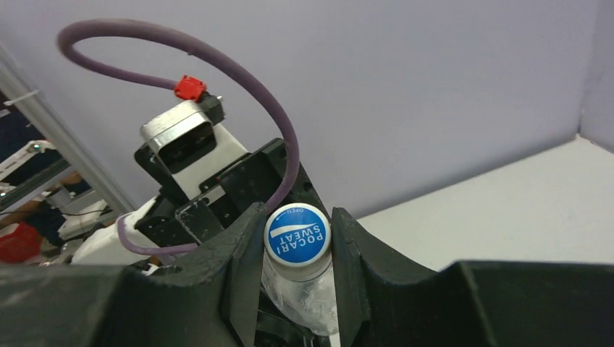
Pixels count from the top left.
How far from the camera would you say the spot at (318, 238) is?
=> 0.127 m
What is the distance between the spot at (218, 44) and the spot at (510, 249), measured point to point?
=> 0.652 m
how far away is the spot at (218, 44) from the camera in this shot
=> 0.540 m
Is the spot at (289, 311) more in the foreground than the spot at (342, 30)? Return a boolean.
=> true
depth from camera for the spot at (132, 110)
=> 0.581 m
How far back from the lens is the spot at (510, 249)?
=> 0.587 m
